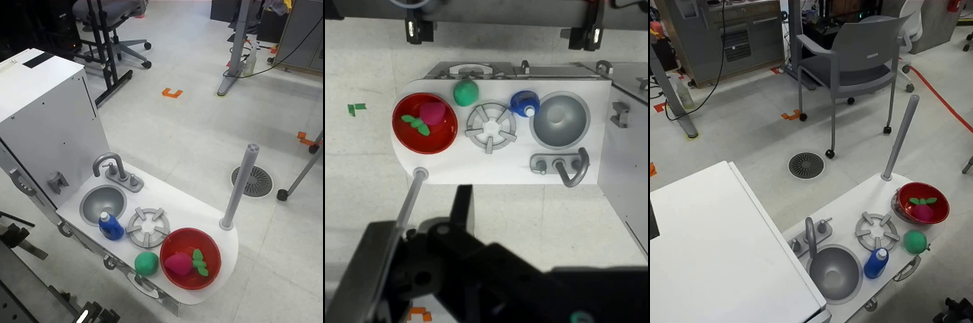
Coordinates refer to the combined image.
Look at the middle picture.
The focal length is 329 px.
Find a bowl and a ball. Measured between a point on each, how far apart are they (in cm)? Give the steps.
Bowl: at (415, 143), depth ≈ 83.8 cm
Ball: at (466, 92), depth ≈ 79.3 cm
Offset across the image ≈ 18.0 cm
Depth offset = 83.8 - 79.3 = 4.5 cm
Total distance = sqrt(offset across the image^2 + depth offset^2) = sqrt(18.0^2 + 4.5^2) = 18.6 cm
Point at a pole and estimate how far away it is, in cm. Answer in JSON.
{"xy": [412, 194], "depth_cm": 83.7}
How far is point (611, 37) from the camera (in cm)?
121.0
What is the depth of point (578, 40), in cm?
54.0
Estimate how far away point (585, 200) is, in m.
1.472
